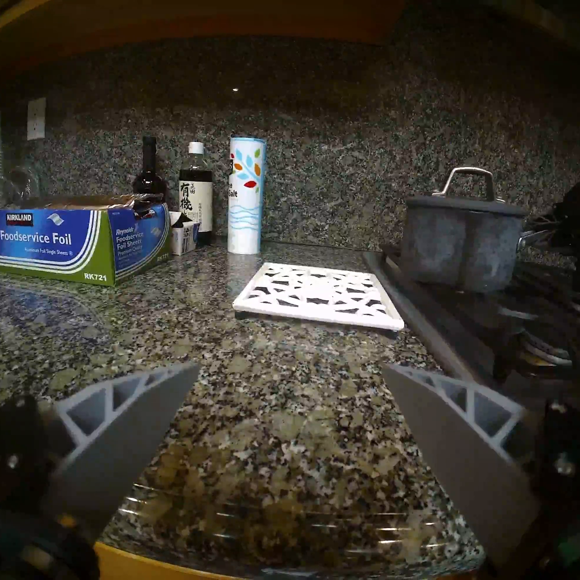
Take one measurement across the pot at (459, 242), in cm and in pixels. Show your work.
Actual size ~ 13.2 cm
Opposite edges: (406, 217), (519, 237)
Apparent size = sqrt((519 - 406)**2 + (237 - 217)**2) = 115 px
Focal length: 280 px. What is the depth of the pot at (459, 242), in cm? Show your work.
Distance from the camera = focal length * actual size / apparent size = 280 * 13.2 / 115 = 32.1 cm
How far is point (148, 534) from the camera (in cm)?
10.1
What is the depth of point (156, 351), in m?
0.229
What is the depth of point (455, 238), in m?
0.311
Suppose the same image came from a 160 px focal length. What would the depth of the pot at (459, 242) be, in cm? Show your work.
Distance from the camera = focal length * actual size / apparent size = 160 * 13.2 / 115 = 18.4 cm
